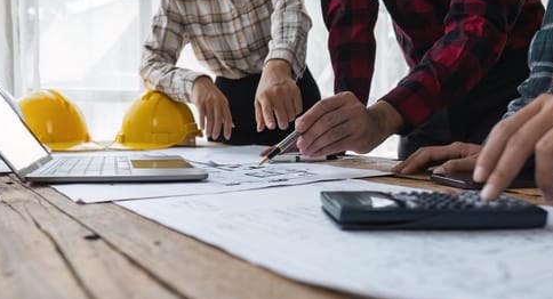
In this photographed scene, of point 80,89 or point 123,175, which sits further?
point 80,89

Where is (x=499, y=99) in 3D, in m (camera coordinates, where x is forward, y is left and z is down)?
(1.16, -0.51, -0.11)

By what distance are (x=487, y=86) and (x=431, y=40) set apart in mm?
163

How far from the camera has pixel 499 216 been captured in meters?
0.35

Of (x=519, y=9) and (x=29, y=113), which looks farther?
(x=29, y=113)

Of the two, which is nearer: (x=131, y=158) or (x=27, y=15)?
(x=131, y=158)

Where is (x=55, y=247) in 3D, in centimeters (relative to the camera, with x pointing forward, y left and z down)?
(30, 14, 6)

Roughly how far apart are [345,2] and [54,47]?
155 centimetres

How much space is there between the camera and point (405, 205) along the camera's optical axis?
354 mm

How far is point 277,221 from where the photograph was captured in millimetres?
374

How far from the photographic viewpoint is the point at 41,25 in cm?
217

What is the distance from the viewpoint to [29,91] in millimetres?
2144

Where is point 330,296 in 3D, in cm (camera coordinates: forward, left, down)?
(22, -2, 7)

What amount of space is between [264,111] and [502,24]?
470mm

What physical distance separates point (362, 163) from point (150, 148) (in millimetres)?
587

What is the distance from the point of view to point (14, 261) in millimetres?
266

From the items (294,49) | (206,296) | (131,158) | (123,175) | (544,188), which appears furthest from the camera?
(294,49)

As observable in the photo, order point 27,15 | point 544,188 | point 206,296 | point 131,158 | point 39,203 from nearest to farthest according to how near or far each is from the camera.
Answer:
point 206,296 → point 544,188 → point 39,203 → point 131,158 → point 27,15

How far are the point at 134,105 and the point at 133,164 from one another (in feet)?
2.35

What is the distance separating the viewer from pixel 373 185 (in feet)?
1.97

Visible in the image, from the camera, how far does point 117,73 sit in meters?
2.37

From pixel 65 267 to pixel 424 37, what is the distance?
3.47ft

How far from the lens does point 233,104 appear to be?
1522mm
